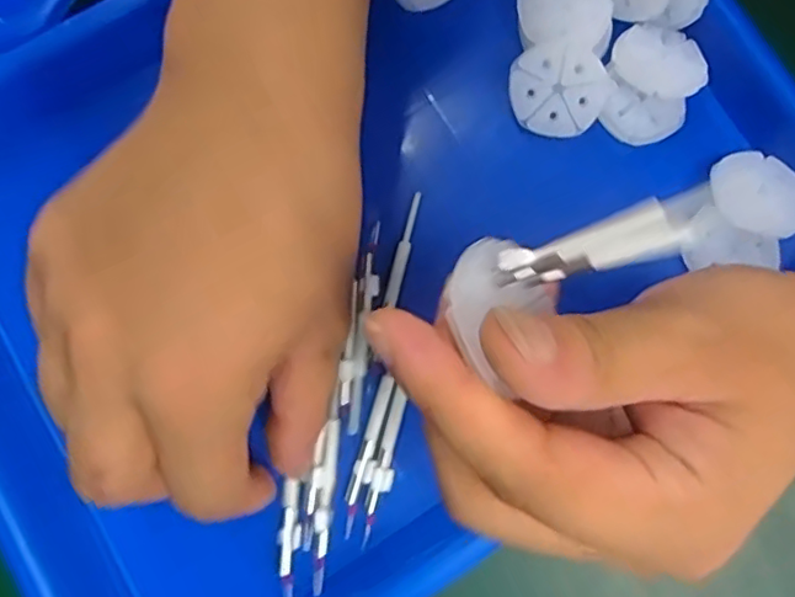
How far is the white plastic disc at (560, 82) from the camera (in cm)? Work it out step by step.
Opposite edges: (508, 88), (612, 88)
True size ≈ 4.2 cm
Size in the image = 612 − 508 = 104 px
Focal length ≈ 690 px
Depth = focal length × true size ÷ size in the image = 690 × 4.2 ÷ 104 = 27.9 cm
